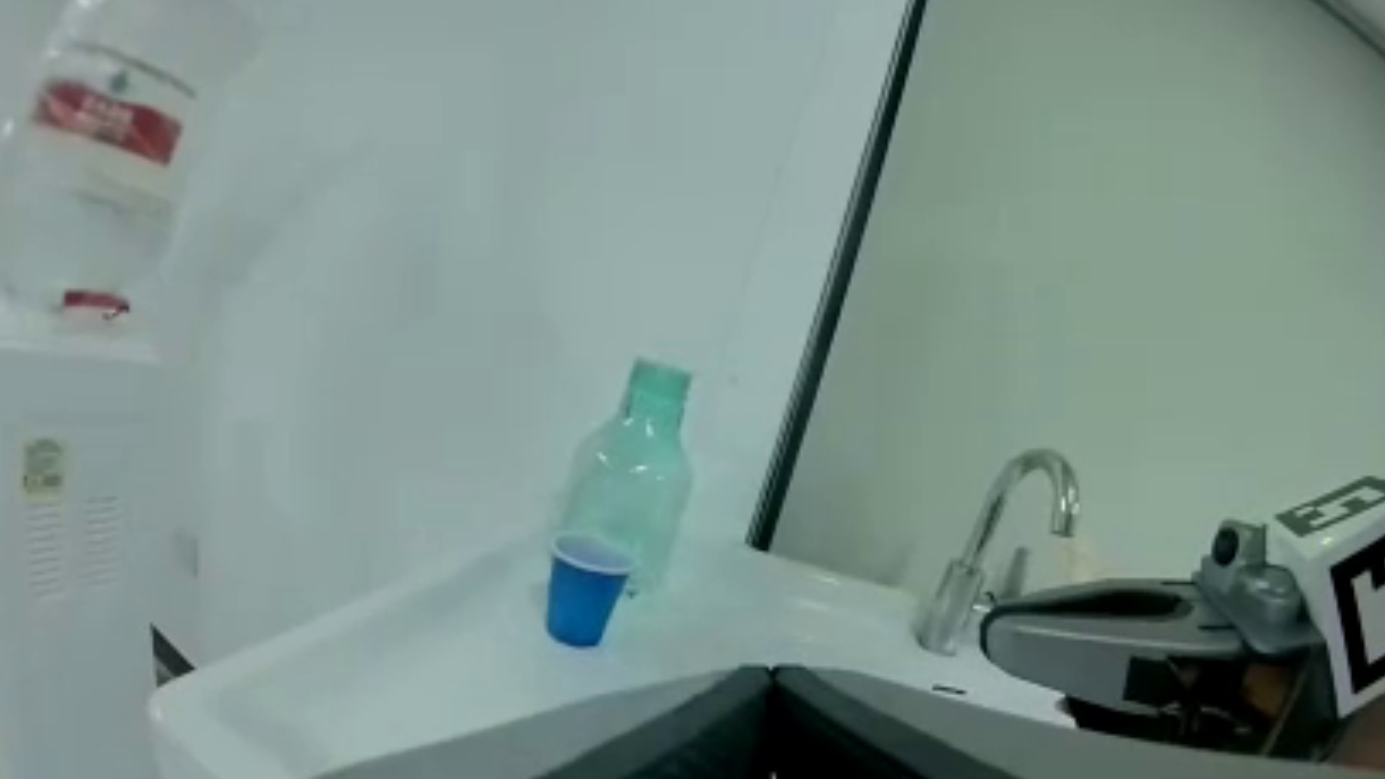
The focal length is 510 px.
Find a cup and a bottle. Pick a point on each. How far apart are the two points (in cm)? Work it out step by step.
Cup: at (587, 576), depth ~ 38.0 cm
Bottle: at (624, 484), depth ~ 49.1 cm
Offset in the image plane ~ 5.9 cm
Depth offset = 49.1 - 38.0 = 11.1 cm
Distance = sqrt(offset in the image plane**2 + depth offset**2) = sqrt(5.9**2 + 11.1**2) = 12.6 cm
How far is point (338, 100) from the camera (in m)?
0.698
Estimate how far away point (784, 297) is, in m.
0.632
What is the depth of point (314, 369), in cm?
69.3
